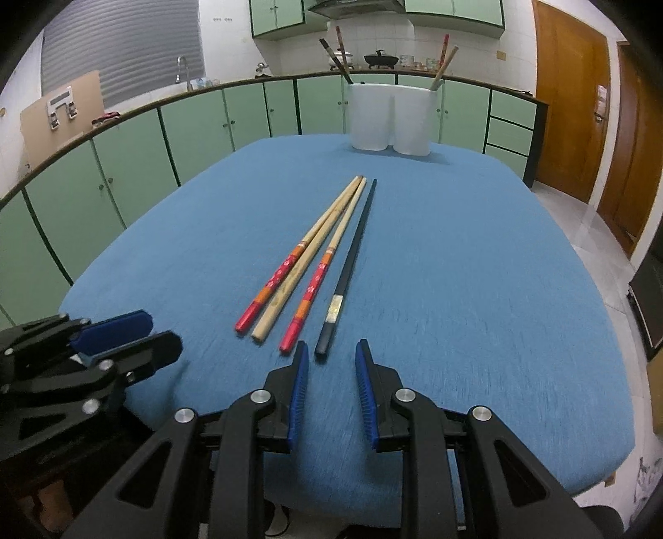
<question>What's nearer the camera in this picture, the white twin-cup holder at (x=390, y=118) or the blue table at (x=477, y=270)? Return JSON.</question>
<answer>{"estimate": "blue table"}</answer>
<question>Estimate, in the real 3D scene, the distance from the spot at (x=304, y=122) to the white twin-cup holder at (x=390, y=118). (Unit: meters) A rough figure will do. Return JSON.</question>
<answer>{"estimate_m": 2.15}</answer>
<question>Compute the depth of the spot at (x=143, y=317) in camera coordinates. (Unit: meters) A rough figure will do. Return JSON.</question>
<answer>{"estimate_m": 0.13}</answer>
